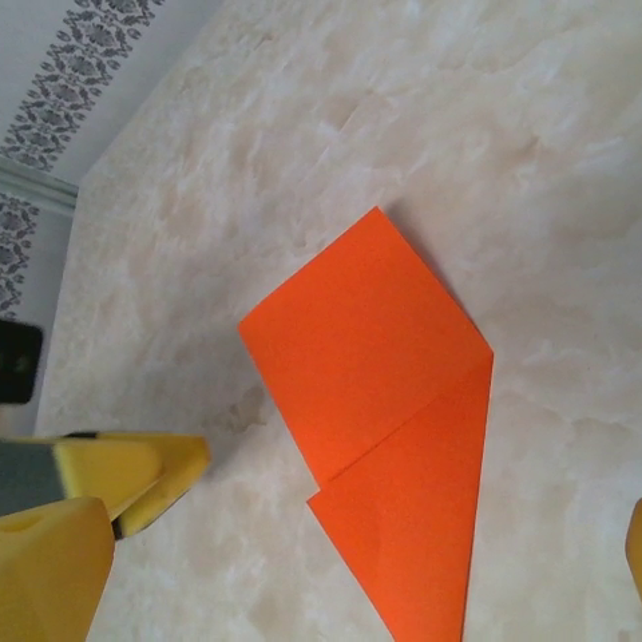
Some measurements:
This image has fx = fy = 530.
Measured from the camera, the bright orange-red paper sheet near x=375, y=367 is 0.236m away.
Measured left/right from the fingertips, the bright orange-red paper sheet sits 0.003m right.
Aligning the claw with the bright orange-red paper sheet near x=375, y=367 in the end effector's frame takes 0.003m right and 0.046m down.
